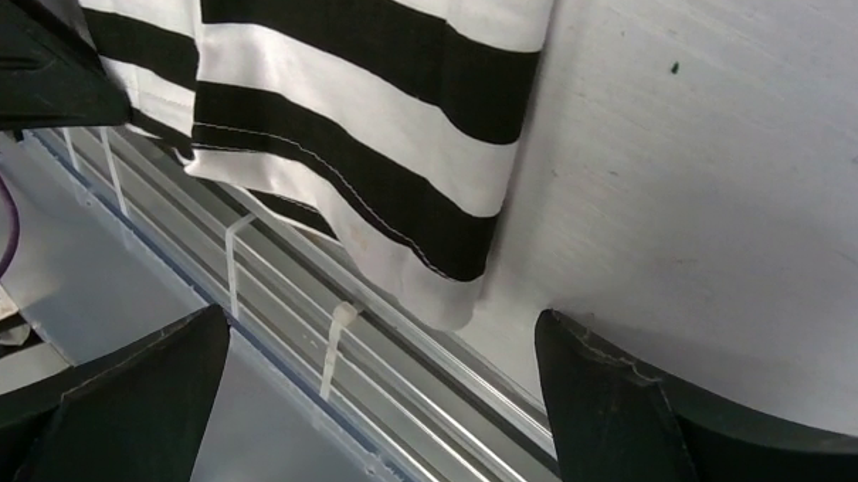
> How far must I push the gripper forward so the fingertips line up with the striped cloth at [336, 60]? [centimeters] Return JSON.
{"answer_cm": 5.1}
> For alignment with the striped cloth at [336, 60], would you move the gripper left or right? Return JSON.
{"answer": "left"}
